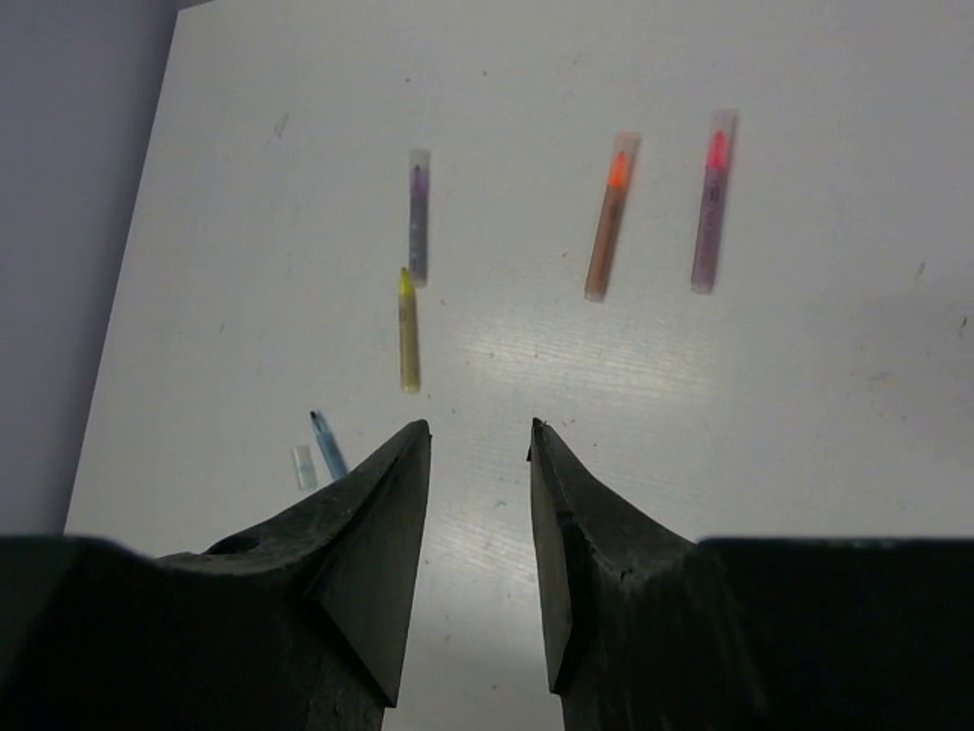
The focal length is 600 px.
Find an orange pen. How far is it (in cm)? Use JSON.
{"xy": [609, 217], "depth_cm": 41.6}
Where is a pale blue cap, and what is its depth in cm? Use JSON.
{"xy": [305, 463], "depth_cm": 53.2}
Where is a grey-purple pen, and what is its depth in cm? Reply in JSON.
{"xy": [419, 217], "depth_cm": 50.5}
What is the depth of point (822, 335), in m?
0.346
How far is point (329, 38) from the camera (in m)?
0.600
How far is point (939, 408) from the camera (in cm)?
31.4
